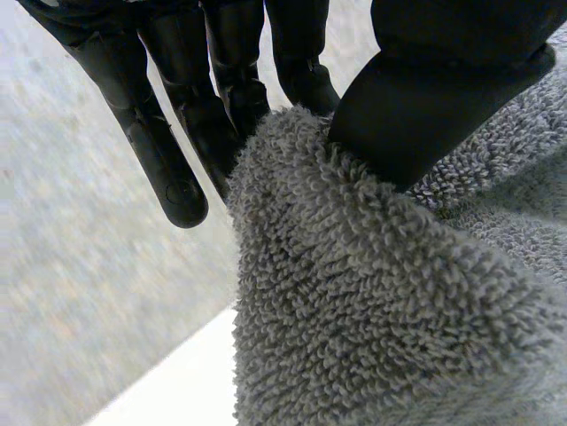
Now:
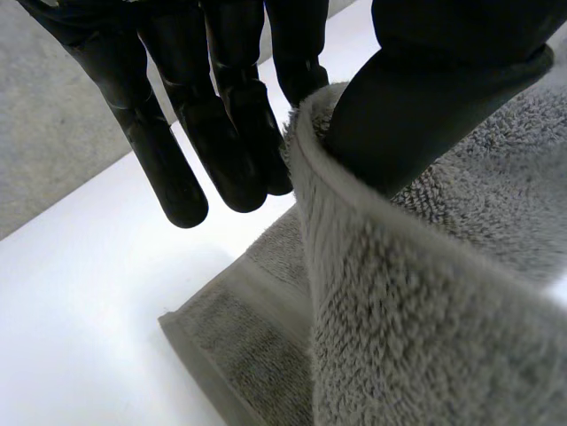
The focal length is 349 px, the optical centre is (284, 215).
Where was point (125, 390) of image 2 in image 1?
out of view
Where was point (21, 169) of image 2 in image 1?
[100, 359]
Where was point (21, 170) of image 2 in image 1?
[100, 360]
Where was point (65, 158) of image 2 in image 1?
[141, 343]
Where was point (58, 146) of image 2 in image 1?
[135, 333]
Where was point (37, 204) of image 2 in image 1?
[109, 394]
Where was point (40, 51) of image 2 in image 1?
[131, 248]
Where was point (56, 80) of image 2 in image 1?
[141, 271]
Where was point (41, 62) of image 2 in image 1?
[130, 257]
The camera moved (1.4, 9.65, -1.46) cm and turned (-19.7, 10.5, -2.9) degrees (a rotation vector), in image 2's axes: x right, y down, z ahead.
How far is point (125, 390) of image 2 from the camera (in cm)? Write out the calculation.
Same point in image 1: out of view, so can't triangulate
Depth ≈ 28.8 cm
